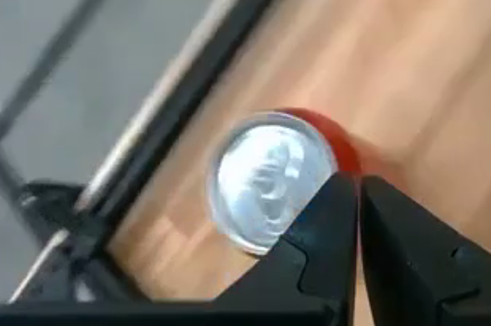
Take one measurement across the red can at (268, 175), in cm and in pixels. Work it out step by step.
True span ≈ 6.0 cm
Edges: (215, 220), (331, 122)
Span in pixels = √((331 - 215)² + (220 - 122)²) = 152 px
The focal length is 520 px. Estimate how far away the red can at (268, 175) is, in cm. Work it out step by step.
Depth = focal length × true span / span in pixels = 520 × 6.0 / 152 = 20.5 cm
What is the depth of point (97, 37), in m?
1.582
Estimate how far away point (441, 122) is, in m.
0.298
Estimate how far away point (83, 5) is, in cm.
163.4
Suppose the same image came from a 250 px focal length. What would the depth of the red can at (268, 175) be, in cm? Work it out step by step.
Depth = focal length × true span / span in pixels = 250 × 6.0 / 152 = 9.9 cm
